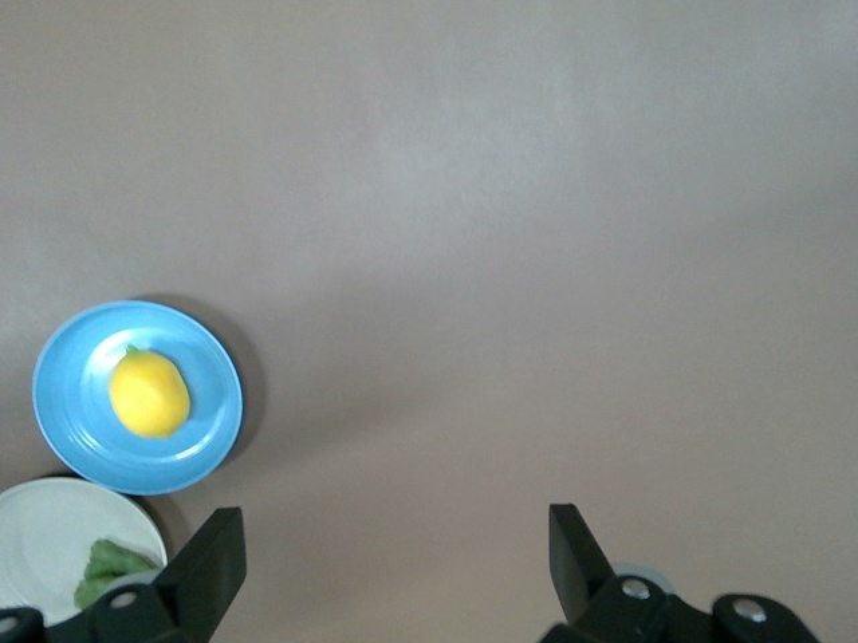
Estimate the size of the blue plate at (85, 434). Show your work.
Physical span ≈ 19.9 cm
Edge pixels: (34, 398), (241, 398)
Span in pixels = 241 − 34 = 207 px
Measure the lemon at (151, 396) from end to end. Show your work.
Physical span ≈ 7.4 cm
Edge pixels: (112, 376), (187, 414)
Span in pixels = √((187 − 112)² + (414 − 376)²) = 84 px
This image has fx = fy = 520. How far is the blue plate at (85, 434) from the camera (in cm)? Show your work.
Distance from the camera = focal length × physical span ÷ span in pixels = 520 × 19.9 ÷ 207 = 50.0 cm
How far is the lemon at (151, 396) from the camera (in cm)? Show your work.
Distance from the camera = focal length × physical span ÷ span in pixels = 520 × 7.4 ÷ 84 = 45.8 cm
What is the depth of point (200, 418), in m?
0.532
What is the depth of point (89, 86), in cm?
48.0
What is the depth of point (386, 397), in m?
0.550
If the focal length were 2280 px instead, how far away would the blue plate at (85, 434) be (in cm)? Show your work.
Distance from the camera = focal length × physical span ÷ span in pixels = 2280 × 19.9 ÷ 207 = 219.2 cm
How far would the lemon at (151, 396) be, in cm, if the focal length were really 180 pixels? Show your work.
Distance from the camera = focal length × physical span ÷ span in pixels = 180 × 7.4 ÷ 84 = 15.9 cm
